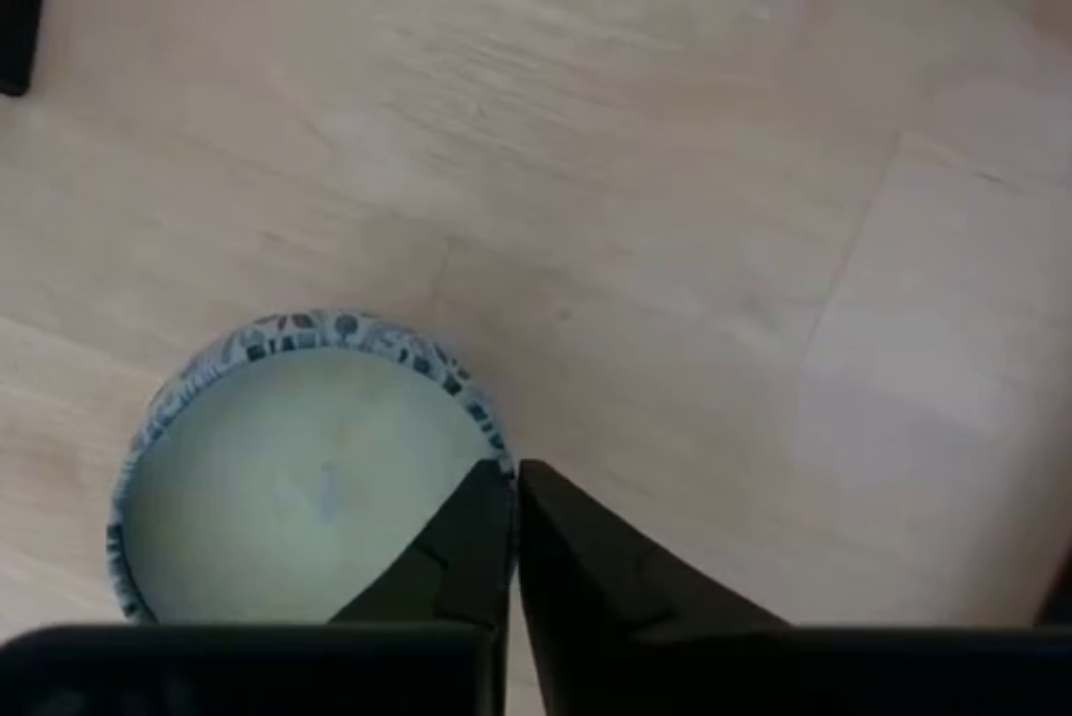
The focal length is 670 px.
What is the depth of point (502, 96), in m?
0.13
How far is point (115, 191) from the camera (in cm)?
13.5
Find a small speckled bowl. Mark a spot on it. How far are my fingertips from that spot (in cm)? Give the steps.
Where the fingertips would meet: at (505, 483), depth: about 10.9 cm
Small speckled bowl: at (320, 428), depth: about 10.0 cm
Forward = object depth - fingertip depth = 10.0 - 10.9 = -0.9 cm
Right of the fingertips: about -2.8 cm
Down from the fingertips: about -1.0 cm
Straight-line distance = sqrt(forward^2 + right^2 + down^2) = sqrt((-0.9)^2 + (-2.8)^2 + (-1.0)^2) = 3.1 cm
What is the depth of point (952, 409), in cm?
12.6
